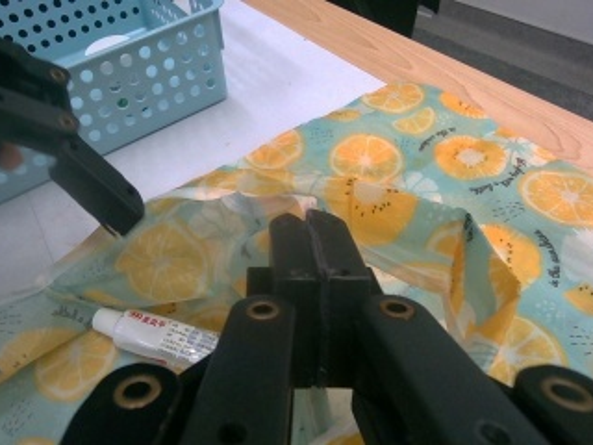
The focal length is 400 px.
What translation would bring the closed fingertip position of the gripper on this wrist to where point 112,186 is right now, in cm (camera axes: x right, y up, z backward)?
(-7.5, 2.1, -4.4)

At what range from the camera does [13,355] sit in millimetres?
199

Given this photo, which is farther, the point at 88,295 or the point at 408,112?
the point at 408,112

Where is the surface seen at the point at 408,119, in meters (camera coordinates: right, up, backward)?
(0.084, 0.078, -0.313)

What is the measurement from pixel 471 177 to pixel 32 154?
0.31m

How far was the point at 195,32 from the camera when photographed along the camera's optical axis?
0.30 m

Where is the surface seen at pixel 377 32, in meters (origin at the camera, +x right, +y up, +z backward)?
(0.088, 0.210, -0.450)

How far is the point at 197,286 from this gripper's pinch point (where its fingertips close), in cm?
10.8

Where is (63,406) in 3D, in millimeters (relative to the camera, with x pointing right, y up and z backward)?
(-120, -95, -199)

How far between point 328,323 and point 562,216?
222 millimetres

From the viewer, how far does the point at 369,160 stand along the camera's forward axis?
295 mm

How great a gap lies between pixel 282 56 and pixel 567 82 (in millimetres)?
1350

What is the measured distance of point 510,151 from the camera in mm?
283

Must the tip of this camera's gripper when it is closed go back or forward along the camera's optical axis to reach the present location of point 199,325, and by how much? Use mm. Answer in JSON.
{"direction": "forward", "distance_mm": 100}

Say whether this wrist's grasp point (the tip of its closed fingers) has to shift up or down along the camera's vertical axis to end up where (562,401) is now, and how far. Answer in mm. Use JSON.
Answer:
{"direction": "down", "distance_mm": 18}

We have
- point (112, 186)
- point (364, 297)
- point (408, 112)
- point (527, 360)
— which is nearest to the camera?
point (364, 297)

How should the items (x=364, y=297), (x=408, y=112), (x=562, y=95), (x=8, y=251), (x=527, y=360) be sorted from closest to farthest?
(x=364, y=297) → (x=527, y=360) → (x=8, y=251) → (x=408, y=112) → (x=562, y=95)

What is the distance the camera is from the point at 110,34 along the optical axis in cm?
44.2

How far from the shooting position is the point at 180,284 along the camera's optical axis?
0.672 ft

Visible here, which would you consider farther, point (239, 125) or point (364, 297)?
point (239, 125)

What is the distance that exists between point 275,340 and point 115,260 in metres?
0.17

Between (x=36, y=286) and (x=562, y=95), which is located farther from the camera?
(x=562, y=95)

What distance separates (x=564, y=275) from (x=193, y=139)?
27.0cm

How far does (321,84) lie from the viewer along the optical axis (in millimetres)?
365

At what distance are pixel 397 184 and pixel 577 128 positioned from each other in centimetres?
17.2

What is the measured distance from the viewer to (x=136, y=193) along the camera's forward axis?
16.3cm

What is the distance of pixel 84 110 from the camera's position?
28.4 centimetres
